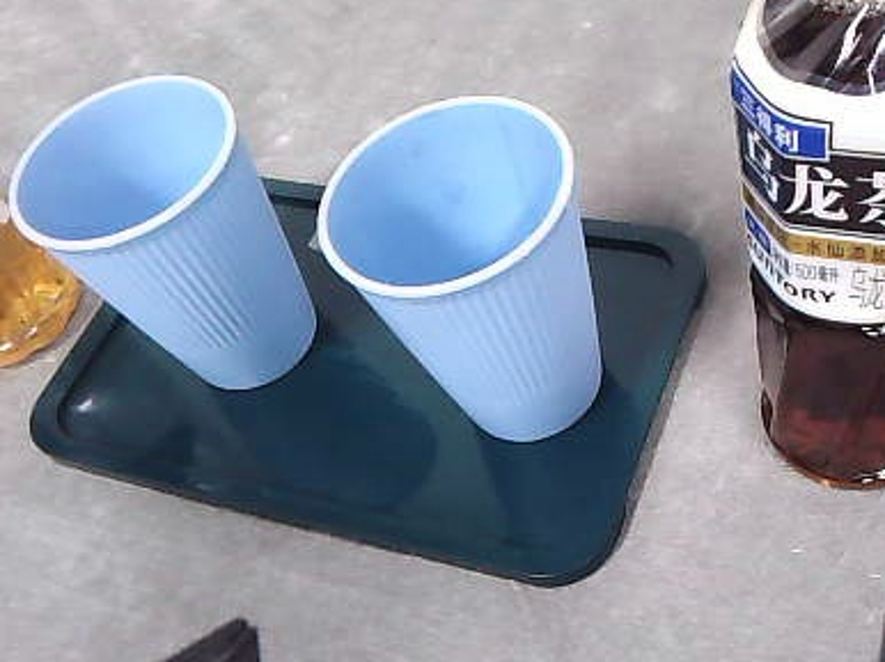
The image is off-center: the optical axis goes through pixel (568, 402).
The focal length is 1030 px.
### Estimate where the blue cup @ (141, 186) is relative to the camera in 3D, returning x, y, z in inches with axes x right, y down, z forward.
(-6.6, -3.3, 16.0)

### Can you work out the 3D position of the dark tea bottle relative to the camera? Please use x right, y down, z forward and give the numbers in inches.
(2.5, -2.9, 8.5)

